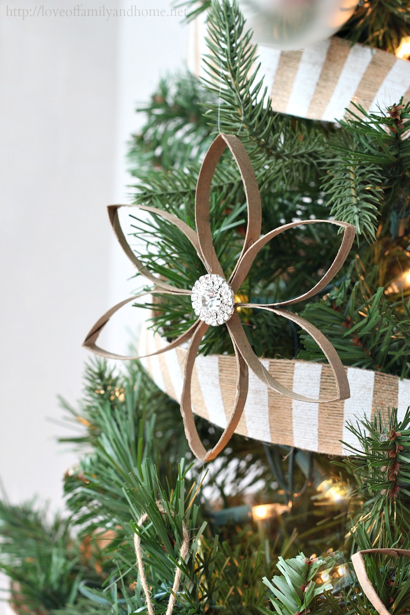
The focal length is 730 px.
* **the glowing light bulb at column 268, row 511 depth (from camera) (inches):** 16
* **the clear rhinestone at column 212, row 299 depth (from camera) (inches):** 12
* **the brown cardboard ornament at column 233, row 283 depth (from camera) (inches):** 12
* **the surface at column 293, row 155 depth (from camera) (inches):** 14
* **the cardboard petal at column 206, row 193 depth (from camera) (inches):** 13
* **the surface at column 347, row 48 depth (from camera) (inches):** 14
